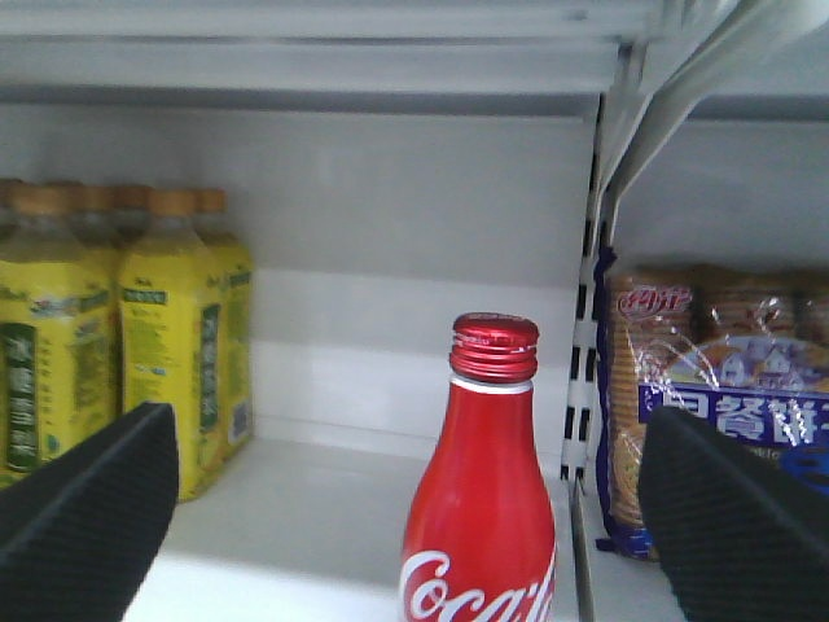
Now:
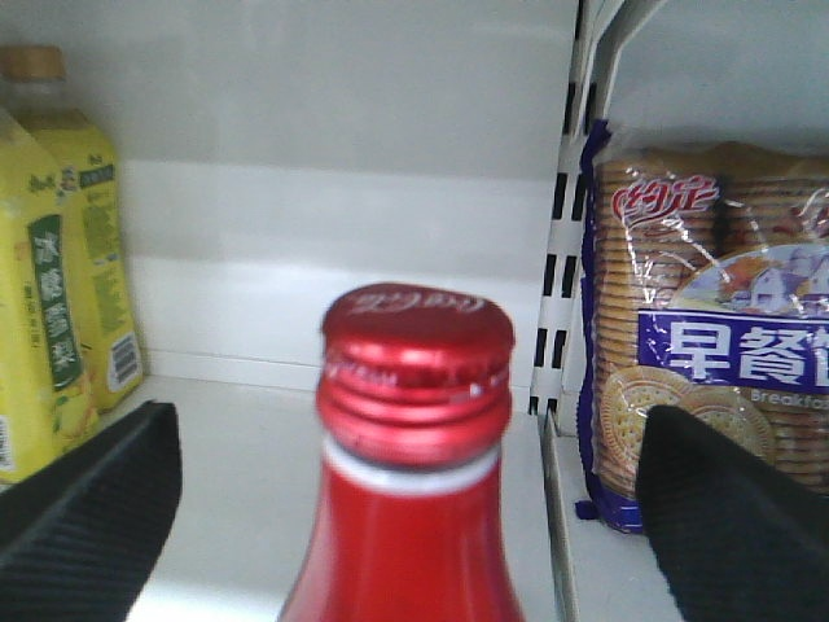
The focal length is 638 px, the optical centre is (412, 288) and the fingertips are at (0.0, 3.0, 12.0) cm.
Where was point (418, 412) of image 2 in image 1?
[497, 356]
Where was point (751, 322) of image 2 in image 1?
[723, 392]
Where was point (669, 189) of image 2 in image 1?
[657, 295]
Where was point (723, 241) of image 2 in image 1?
[698, 333]
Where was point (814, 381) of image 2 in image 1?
[772, 438]
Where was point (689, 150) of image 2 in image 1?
[672, 268]
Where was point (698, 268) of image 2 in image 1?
[681, 352]
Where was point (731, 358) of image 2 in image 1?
[709, 419]
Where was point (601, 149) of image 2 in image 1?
[609, 267]
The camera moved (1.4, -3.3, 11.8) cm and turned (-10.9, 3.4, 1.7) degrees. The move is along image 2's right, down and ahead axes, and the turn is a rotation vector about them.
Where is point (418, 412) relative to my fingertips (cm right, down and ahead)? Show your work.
In image 1: (497, 356)
Lens distortion: small
With the camera's turn undone = (497, 356) rotated by (10.9, -3.4, -1.7) degrees = (459, 232)
Parallax in y = 232 - 412 = -180 px
Pixels from centre = 232 - 288 = -56 px
Depth = (focal length * move down - pixels from centre * move ahead) / parallax = (638 * (-3.3) - (-56) * 11.8) / (-180) = (-2105.4 - (-660.8)) / (-180) = -1444.6 / (-180) = 8.0 cm
Right of the camera = (x - centre x) * depth / focal length = (418 - 412) * 8.0 / 638 = 0.1 cm
Down from the camera = (y - centre y) * depth / focal length = (412 - 288) * 8.0 / 638 = 1.6 cm
Offset = (right, down, depth) - fingertips = (0.1, 1.6, 8.0) - (0.0, 3.0, 12.0) = (0.1, -1.4, -4.0) cm
Is that point where the fingertips would close? no
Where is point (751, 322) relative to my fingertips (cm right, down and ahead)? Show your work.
In image 1: (723, 392)
Lens distortion: small
With the camera's turn undone = (723, 392) rotated by (10.9, -3.4, -1.7) degrees = (675, 260)
Parallax in x = 675 - 751 = -76 px
Pixels from centre = 675 - 412 = 263 px
Depth = (focal length * move right - pixels from centre * move ahead) / parallax = (638 * 1.4 - 263 * 11.8) / (-76) = (893.2 - 3103.4) / (-76) = -2210.2 / (-76) = 29.1 cm
Right of the camera = (x - centre x) * depth / focal length = (751 - 412) * 29.1 / 638 = 15.5 cm
Down from the camera = (y - centre y) * depth / focal length = (322 - 288) * 29.1 / 638 = 1.6 cm
Offset = (right, down, depth) - fingertips = (15.5, 1.6, 29.1) - (0.0, 3.0, 12.0) = (15.5, -1.4, 17.1) cm
Is that point where the fingertips would close? no
